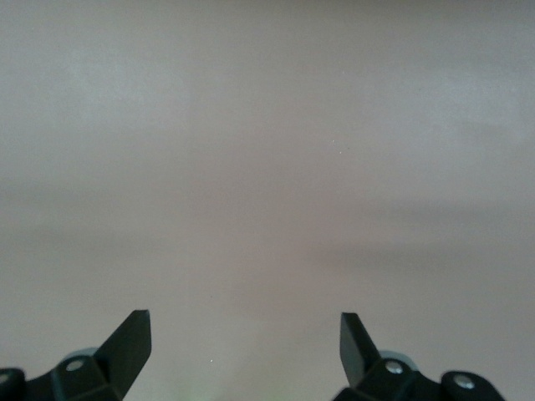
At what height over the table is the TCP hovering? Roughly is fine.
Around 0.41 metres.
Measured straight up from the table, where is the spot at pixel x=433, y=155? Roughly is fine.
Around 0.00 metres.
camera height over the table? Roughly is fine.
Around 0.56 metres.
